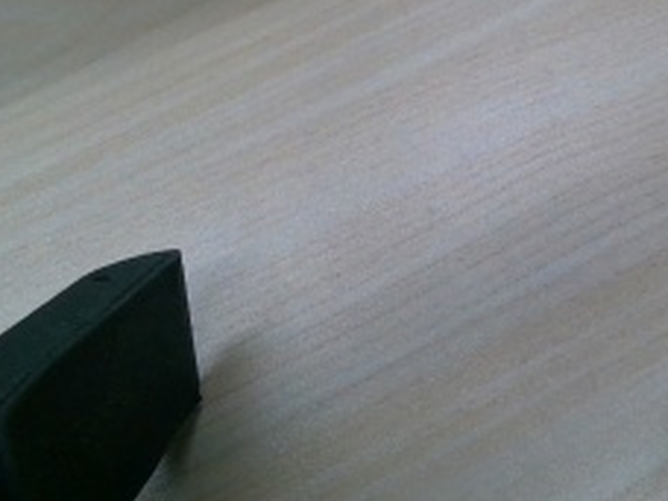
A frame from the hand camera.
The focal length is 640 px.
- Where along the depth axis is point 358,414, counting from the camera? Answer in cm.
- About 13.4 centimetres from the camera.
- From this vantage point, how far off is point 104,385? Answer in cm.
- 8.3 centimetres, roughly.
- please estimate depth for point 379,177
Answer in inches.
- 6.3 inches, roughly.
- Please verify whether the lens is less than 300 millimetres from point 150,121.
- Yes
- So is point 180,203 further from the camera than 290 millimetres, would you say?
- No
